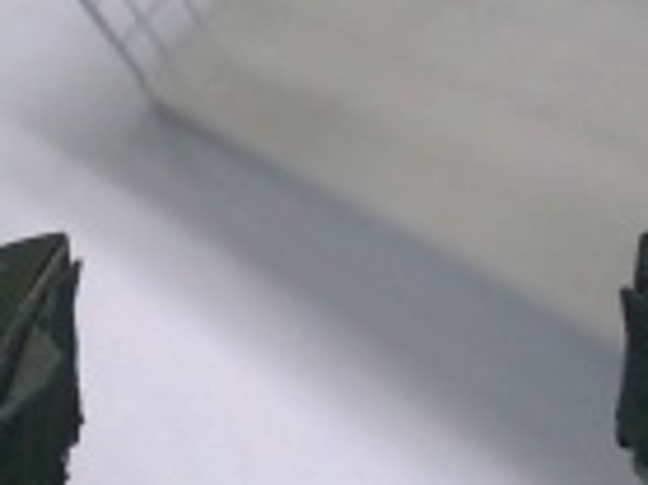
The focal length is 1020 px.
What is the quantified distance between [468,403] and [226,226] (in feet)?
0.45

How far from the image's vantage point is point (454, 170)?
0.37 metres

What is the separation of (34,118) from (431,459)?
0.29 meters

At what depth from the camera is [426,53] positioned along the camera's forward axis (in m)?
0.41

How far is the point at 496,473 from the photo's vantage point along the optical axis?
0.32 meters

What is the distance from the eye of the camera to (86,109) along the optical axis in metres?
0.50

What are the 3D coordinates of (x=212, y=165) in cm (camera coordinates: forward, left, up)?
(44.3, 5.0, 3.4)

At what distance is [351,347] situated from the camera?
0.36m

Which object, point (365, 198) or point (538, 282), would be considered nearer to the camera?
point (538, 282)

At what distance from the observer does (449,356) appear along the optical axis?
0.35 m

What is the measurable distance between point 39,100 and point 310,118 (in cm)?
17.9

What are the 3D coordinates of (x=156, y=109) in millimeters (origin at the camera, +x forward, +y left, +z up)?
(480, 81, 63)

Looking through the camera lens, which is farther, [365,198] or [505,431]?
[365,198]

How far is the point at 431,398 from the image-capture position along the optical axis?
34.0 centimetres

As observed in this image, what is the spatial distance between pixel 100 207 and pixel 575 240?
222mm

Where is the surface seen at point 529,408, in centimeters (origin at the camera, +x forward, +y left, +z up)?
(32.5, -6.4, -5.2)

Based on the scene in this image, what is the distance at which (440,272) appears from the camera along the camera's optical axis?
36.7 centimetres

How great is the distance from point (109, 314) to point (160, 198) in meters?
0.06

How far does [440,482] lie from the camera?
1.056ft

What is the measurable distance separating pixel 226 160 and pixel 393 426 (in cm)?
15.6
